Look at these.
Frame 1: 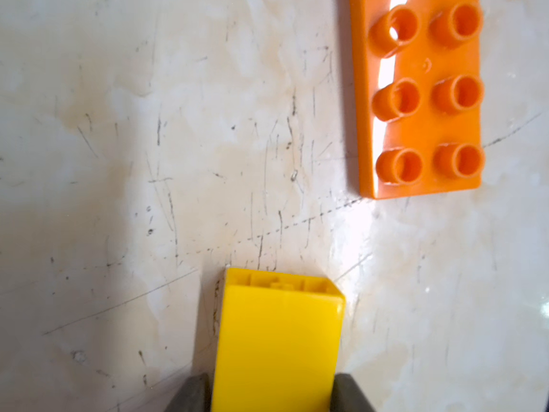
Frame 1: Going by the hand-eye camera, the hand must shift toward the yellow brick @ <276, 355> up.
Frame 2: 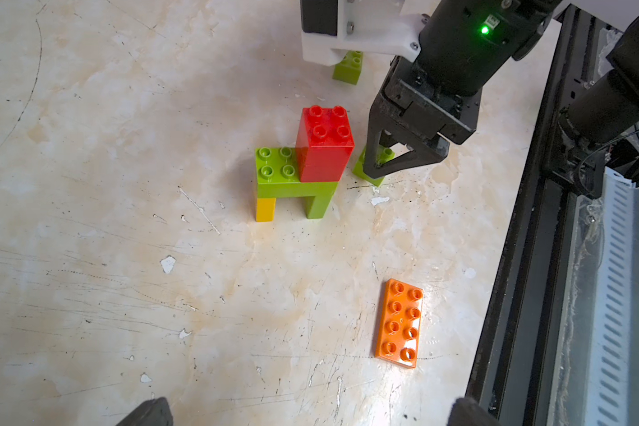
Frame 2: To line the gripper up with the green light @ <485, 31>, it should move 10.8 cm right and 11.4 cm up.
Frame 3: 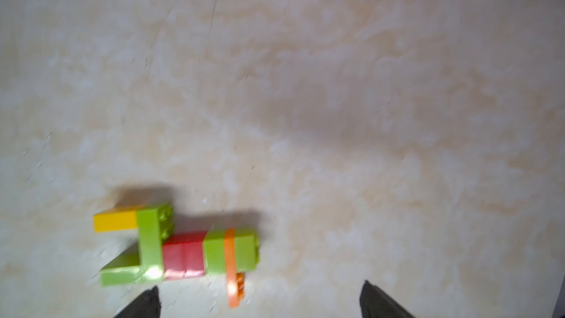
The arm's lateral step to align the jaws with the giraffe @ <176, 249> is 7.9 cm left.
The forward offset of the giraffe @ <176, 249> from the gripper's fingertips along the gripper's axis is 8.8 cm.
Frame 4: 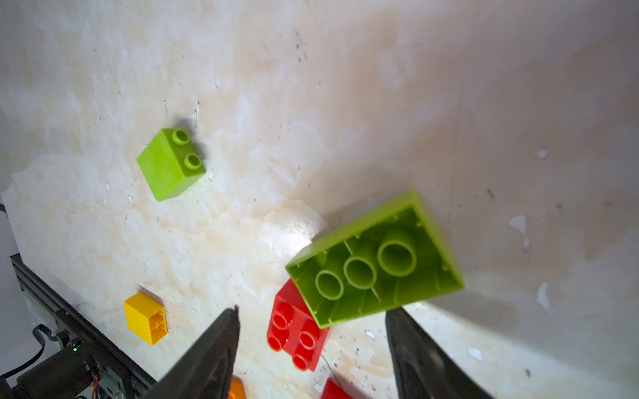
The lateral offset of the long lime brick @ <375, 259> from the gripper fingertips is 2.4 cm right.
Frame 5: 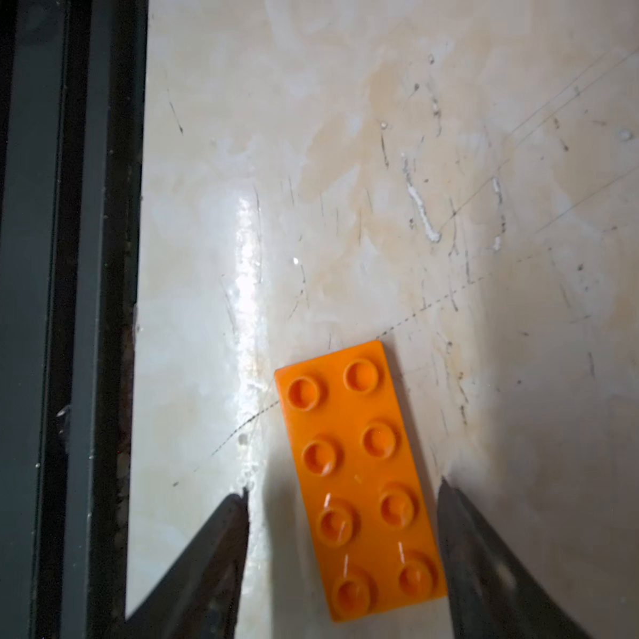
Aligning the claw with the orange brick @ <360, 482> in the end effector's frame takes 0.4 cm right and 0.7 cm up.
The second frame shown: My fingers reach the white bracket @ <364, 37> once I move 4.4 cm right, 11.5 cm up and 19.2 cm forward.
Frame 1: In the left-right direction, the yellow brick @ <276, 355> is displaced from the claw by 0.3 cm right.
